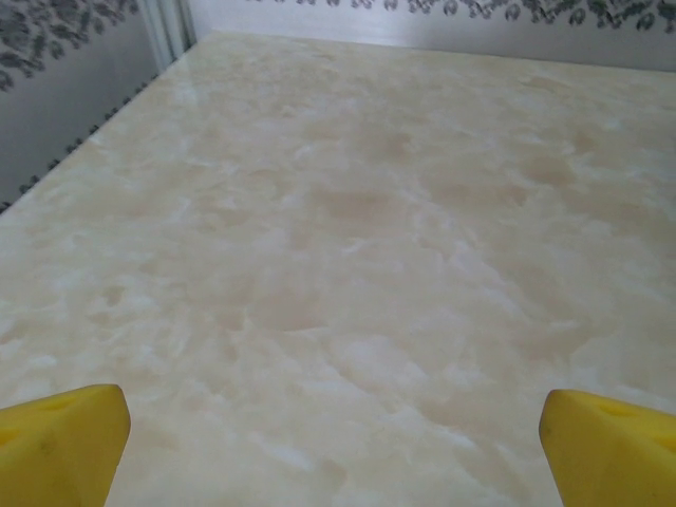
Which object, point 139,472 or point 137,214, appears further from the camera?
point 137,214

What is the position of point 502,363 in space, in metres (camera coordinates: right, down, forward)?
(0.081, 0.050, 0.195)

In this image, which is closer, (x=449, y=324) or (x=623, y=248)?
(x=449, y=324)

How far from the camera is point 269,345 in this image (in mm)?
201

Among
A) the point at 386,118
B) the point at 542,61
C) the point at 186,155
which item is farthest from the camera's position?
the point at 542,61

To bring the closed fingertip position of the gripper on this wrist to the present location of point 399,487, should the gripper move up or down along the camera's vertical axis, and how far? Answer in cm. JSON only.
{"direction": "down", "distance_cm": 5.5}

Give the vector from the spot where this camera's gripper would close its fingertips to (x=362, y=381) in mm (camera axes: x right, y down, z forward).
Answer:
(14, 22, 95)

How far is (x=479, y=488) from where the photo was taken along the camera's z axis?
0.159 m

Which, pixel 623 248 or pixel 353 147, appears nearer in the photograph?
pixel 623 248

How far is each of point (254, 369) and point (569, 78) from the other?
403mm

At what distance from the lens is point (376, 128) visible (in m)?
0.336

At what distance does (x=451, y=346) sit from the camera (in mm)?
201

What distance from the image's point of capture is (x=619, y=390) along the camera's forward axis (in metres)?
0.186

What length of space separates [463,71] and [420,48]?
6.4 centimetres

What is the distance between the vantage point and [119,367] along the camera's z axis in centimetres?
19.3

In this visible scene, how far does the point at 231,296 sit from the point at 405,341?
9.3cm

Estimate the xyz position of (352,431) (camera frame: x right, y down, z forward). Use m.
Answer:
(0.009, 0.073, 0.174)

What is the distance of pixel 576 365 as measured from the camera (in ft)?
0.636

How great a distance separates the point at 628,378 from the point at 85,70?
0.470 m

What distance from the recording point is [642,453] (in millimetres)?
66

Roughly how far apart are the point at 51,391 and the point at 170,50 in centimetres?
42.0

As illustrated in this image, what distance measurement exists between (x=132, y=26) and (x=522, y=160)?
1.332 ft

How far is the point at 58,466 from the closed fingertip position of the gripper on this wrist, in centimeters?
5.3

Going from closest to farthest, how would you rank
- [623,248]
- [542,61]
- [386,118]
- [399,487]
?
1. [399,487]
2. [623,248]
3. [386,118]
4. [542,61]

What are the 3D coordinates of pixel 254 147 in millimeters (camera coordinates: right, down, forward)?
(-59, -84, 318)

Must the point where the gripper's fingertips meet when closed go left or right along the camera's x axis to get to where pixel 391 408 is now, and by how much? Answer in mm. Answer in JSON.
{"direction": "right", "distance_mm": 25}

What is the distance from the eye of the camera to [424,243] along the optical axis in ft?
0.814
